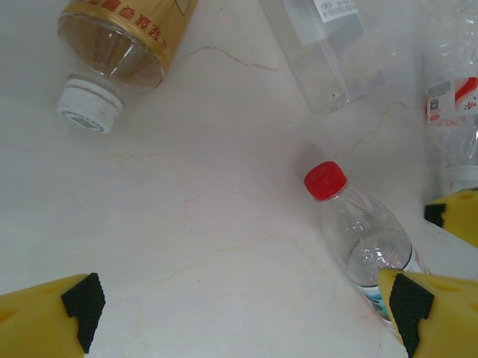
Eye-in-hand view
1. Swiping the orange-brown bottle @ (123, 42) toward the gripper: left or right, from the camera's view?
right
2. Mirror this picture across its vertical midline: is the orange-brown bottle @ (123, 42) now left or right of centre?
right
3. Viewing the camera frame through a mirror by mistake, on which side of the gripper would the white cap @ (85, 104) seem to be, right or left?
right
